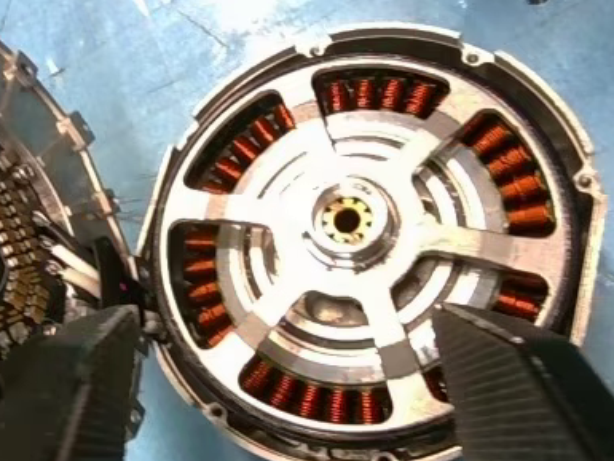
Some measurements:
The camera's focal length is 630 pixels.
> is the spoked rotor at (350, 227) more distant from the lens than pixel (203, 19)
No
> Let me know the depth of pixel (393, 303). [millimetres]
125 mm
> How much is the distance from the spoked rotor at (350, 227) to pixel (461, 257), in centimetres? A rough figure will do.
2 cm
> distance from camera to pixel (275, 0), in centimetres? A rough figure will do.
19 cm
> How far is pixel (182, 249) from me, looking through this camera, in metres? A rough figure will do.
0.14 m
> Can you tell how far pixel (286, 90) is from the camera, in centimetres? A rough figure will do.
14 cm
